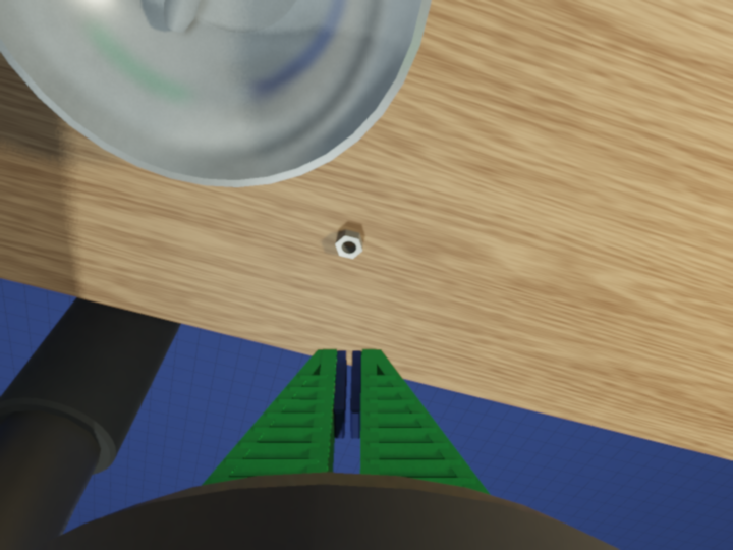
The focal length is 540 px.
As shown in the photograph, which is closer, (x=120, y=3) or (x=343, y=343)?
(x=120, y=3)

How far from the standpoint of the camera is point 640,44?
0.226 metres

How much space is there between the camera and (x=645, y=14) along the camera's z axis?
0.219 meters

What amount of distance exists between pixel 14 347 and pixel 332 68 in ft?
5.201

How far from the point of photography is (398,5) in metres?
0.192

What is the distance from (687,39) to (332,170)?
0.536ft

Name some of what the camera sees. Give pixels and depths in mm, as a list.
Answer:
- nut [349, 250]: 292 mm

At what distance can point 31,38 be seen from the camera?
195 mm

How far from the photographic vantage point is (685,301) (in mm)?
305

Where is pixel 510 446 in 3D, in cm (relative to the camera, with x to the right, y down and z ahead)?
(43.0, 51.2, 160.8)

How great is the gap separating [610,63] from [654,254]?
0.357 feet

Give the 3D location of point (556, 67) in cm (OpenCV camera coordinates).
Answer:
(8.2, -9.0, 23.3)

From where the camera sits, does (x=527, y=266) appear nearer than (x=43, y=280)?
Yes

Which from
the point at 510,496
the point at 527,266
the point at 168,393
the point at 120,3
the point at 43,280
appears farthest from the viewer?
the point at 510,496

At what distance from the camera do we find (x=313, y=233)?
0.290 meters

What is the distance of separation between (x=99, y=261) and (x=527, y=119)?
24.4 centimetres

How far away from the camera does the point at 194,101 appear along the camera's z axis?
230 mm

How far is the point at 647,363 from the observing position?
33.4cm
